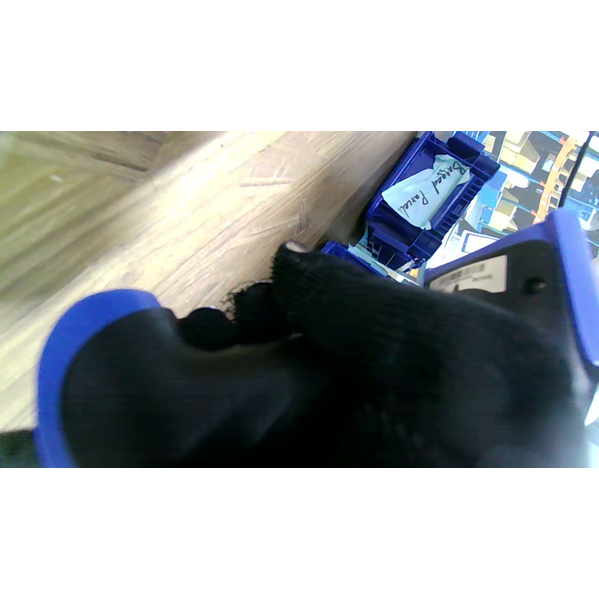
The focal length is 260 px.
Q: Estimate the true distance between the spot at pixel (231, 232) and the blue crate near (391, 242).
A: 0.331 meters.
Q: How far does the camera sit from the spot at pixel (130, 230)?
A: 0.107 meters.
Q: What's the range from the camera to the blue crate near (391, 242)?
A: 0.432 meters.
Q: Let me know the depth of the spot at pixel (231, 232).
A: 0.170 meters.
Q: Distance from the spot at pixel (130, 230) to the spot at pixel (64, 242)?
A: 0.024 meters.
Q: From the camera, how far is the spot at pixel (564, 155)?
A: 0.859 meters.
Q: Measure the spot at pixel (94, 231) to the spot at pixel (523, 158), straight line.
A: 1.215 meters.
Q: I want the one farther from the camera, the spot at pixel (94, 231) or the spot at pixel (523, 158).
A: The spot at pixel (523, 158).
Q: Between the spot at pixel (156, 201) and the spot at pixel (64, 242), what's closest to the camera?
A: The spot at pixel (64, 242).
